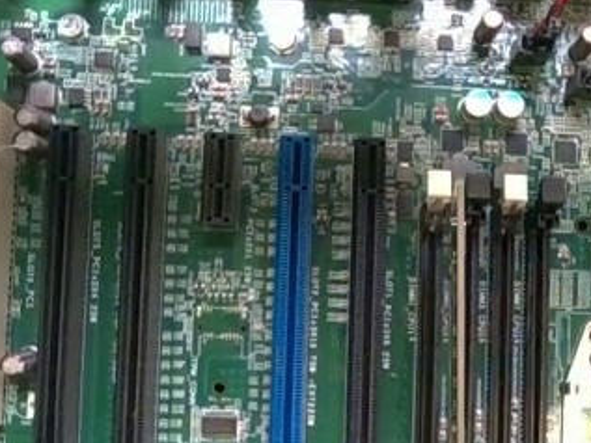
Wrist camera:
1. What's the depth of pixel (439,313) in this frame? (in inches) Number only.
8.1
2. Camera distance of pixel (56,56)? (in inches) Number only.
8.8
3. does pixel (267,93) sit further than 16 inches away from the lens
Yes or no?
no
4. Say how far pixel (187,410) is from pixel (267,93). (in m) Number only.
0.093
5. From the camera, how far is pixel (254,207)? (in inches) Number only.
8.4
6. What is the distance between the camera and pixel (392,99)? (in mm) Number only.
216
